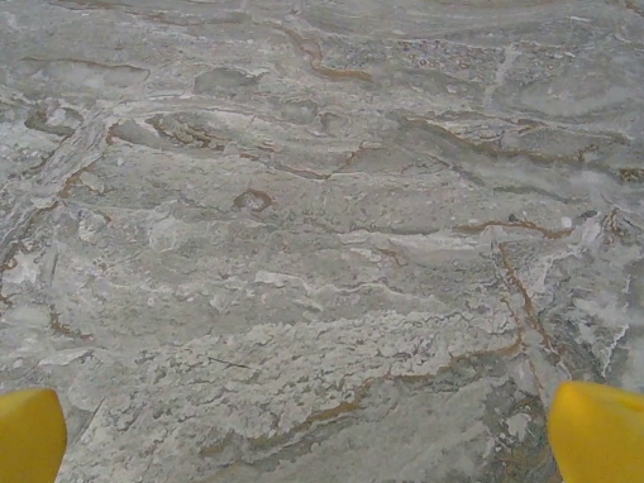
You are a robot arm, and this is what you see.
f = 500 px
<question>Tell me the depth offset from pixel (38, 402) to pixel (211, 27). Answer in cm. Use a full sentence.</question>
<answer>Pixel (211, 27) is farther from the camera than pixel (38, 402) by 17.9 cm.</answer>
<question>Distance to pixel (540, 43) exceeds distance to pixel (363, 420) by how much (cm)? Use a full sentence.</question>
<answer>Measured from the camera, pixel (540, 43) sits behind pixel (363, 420) by 11.9 cm.</answer>
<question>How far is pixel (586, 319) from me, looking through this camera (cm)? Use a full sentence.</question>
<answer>Looking through the camera, pixel (586, 319) is about 17.4 cm away.</answer>
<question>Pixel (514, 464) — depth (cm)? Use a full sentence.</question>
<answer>The depth of pixel (514, 464) is 14.6 cm.</answer>
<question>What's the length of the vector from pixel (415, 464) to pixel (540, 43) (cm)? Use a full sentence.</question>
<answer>In the real scene, pixel (415, 464) and pixel (540, 43) are separated by 23.3 cm, point to point.</answer>
